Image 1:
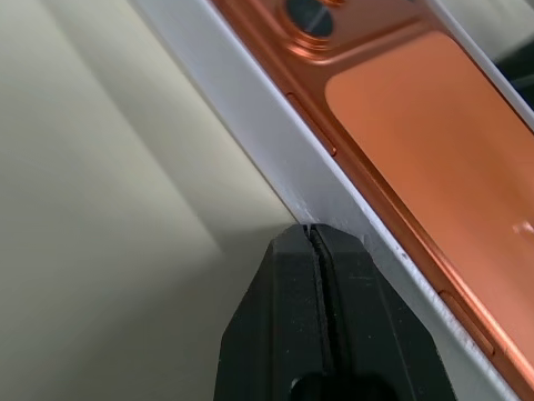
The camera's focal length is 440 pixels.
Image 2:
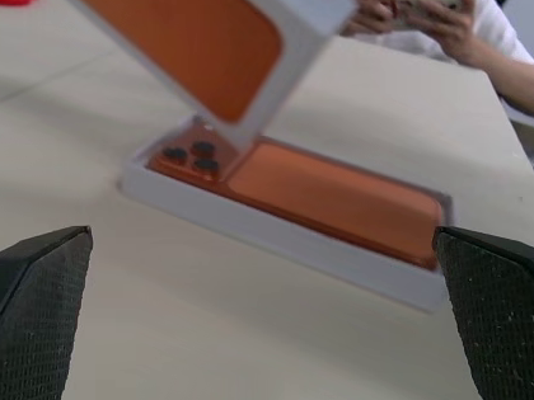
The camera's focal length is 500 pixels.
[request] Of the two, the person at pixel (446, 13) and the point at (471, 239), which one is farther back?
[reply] person at pixel (446, 13)
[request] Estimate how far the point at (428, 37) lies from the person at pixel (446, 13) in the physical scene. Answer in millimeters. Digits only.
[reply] 69
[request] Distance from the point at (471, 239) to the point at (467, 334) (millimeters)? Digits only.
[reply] 17
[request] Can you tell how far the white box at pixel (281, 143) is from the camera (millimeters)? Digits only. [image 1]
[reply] 98
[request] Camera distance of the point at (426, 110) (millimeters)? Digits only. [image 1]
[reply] 109
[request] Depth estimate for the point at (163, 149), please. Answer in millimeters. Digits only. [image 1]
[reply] 101
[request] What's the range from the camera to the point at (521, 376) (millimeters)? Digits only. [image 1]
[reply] 86
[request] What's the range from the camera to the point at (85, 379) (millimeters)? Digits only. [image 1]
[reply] 74
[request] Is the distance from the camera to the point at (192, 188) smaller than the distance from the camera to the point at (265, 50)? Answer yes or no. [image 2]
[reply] No
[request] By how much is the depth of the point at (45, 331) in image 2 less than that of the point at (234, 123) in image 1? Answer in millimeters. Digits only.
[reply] 32
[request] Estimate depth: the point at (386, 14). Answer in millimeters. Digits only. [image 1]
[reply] 120
